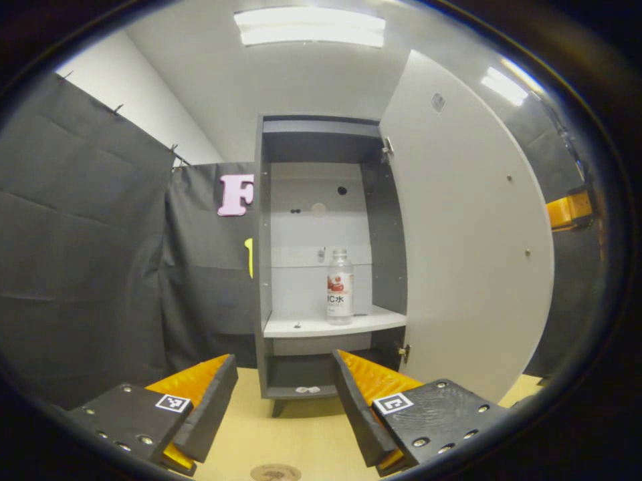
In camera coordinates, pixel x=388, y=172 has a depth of 60.7 centimetres.
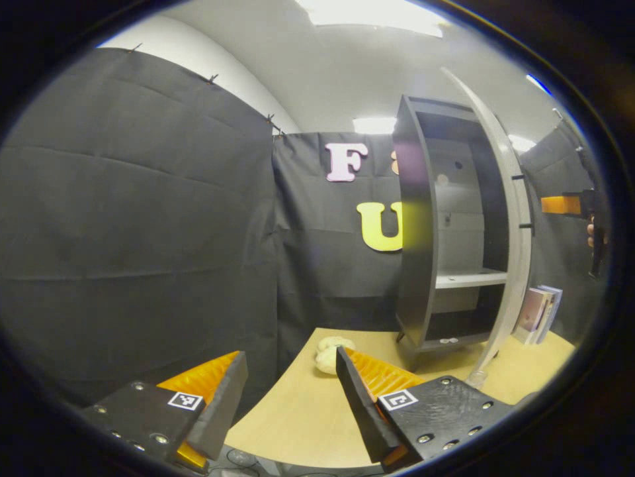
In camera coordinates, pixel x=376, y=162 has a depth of 136.4 centimetres.
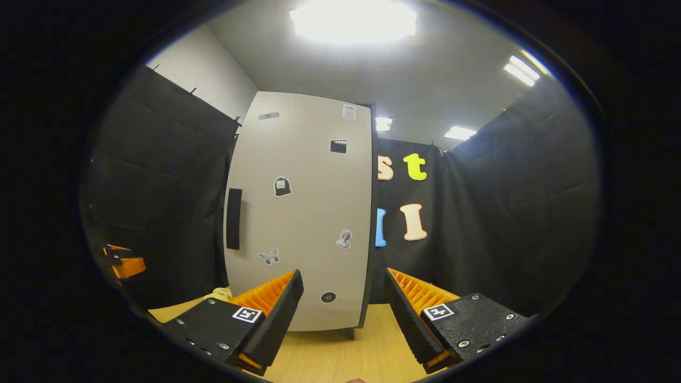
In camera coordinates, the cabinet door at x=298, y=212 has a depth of 34.9 centimetres.
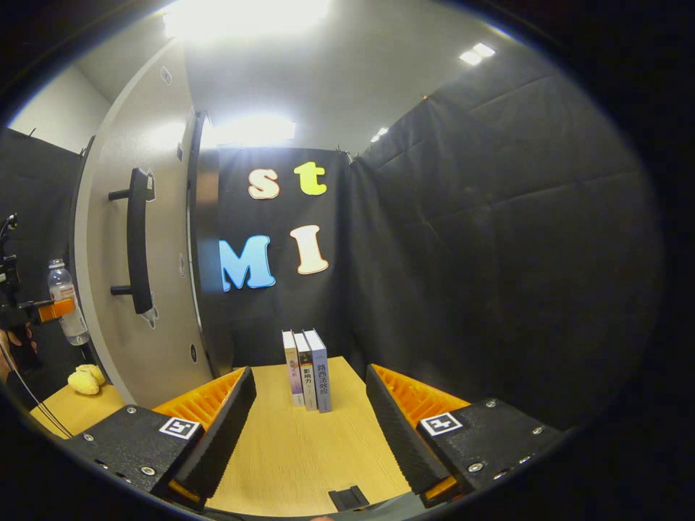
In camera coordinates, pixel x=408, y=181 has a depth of 90.0 centimetres.
